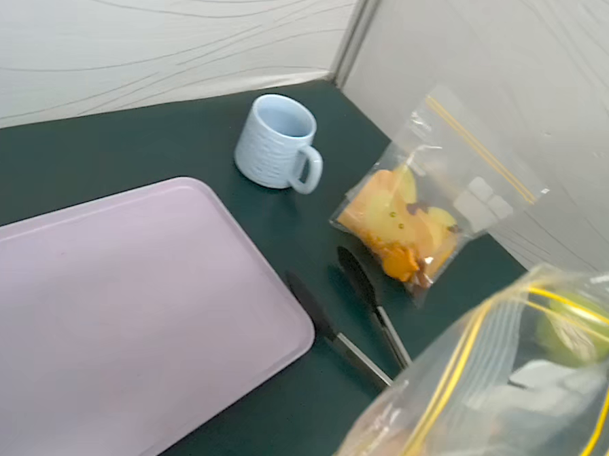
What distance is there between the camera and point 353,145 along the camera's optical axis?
80.1 centimetres

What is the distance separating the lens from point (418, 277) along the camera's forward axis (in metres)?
0.600

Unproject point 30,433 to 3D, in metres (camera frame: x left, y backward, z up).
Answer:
(0.221, -0.357, -0.156)

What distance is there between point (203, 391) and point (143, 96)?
1.449 feet

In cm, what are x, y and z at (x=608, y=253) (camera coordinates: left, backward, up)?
(-45.3, -70.1, -3.7)

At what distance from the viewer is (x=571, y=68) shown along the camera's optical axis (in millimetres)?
678

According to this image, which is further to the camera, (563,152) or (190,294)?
(563,152)

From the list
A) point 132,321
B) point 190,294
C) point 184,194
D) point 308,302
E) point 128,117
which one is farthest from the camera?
point 128,117

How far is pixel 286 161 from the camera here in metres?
0.626

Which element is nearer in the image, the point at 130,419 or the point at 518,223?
the point at 130,419

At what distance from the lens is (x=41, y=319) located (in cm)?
42.0

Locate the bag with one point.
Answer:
[512,412]

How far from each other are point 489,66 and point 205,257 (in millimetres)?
548

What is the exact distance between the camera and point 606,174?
677 mm

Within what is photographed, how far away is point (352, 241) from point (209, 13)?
37.0cm

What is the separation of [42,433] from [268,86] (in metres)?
0.647

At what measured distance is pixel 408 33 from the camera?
853mm

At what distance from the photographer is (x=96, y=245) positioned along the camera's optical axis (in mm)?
492
